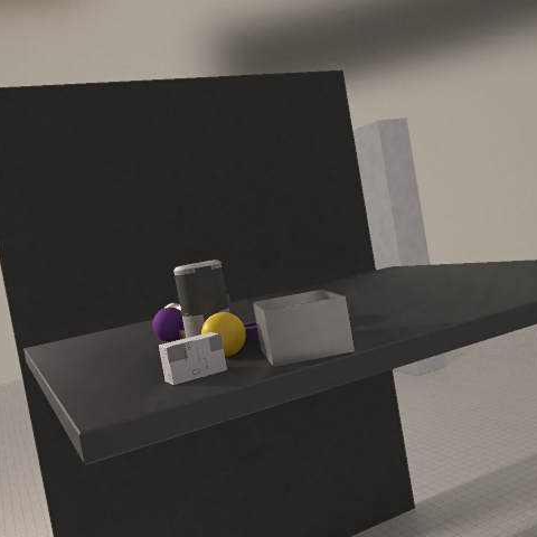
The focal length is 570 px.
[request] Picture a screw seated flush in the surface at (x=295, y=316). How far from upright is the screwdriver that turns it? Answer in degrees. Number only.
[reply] 90
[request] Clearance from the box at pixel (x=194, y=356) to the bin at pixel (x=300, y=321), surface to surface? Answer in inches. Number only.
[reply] 2.0
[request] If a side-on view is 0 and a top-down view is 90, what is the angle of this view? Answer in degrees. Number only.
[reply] 3
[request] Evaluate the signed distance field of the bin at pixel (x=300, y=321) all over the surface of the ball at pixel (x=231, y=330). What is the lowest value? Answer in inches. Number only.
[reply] 0.6
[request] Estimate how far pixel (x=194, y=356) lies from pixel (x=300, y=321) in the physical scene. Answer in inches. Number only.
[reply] 4.9
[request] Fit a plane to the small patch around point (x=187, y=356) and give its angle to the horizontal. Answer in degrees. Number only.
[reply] 90
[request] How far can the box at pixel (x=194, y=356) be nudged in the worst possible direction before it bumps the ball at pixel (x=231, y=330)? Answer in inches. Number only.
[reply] 1.2
